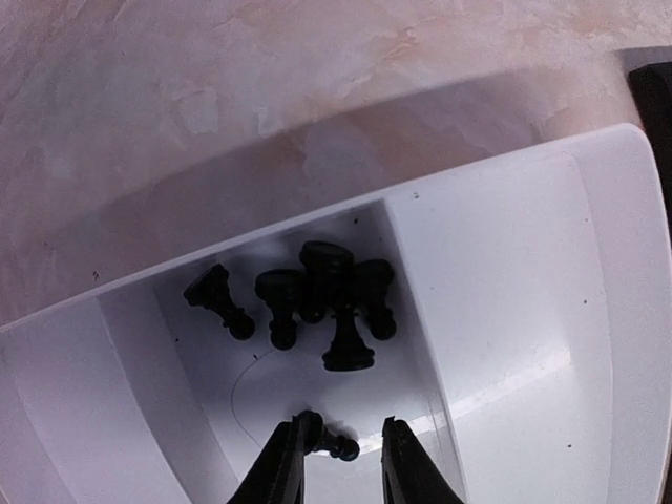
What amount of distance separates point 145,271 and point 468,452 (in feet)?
0.441

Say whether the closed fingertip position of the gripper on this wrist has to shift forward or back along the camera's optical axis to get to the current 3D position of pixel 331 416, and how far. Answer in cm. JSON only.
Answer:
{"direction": "forward", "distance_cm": 2.5}

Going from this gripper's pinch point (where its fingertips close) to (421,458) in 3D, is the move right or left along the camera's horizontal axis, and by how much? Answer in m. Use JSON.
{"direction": "right", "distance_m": 0.017}

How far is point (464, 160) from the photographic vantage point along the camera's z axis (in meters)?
0.115

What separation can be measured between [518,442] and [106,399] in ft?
0.535

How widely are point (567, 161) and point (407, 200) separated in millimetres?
63

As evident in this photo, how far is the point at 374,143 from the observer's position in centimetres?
11.5

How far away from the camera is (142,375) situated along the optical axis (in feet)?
0.364

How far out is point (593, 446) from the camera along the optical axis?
121 millimetres

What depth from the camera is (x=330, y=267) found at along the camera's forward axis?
10.7cm

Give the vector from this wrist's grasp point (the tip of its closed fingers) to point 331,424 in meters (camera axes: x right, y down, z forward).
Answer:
(-0.003, 0.009, 0.025)

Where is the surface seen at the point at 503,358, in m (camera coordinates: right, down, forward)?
(0.058, 0.037, 0.118)

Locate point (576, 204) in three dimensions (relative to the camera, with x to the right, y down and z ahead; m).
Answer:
(0.087, -0.017, 0.114)

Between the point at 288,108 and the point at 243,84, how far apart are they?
0.018 metres

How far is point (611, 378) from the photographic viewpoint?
0.119m

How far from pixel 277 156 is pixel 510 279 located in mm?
87

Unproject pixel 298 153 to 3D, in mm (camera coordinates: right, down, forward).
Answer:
(-12, -31, 115)

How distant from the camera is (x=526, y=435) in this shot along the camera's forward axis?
12.0cm

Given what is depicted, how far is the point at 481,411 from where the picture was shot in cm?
11.9

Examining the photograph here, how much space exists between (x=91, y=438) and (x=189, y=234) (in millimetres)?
103

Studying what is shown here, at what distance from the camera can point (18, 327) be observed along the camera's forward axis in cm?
11.9

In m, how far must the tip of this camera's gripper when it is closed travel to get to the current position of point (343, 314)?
0.036
